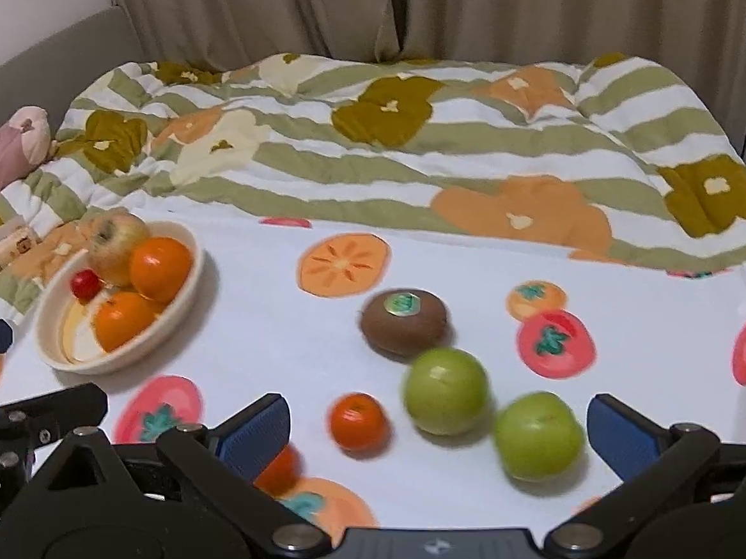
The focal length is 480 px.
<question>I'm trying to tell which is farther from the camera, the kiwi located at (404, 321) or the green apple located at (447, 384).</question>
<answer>The kiwi</answer>
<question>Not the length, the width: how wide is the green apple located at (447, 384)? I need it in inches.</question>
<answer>2in</answer>
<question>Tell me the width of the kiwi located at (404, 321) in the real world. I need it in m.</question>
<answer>0.06m</answer>
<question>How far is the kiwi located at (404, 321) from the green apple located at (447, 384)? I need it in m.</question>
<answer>0.07m</answer>
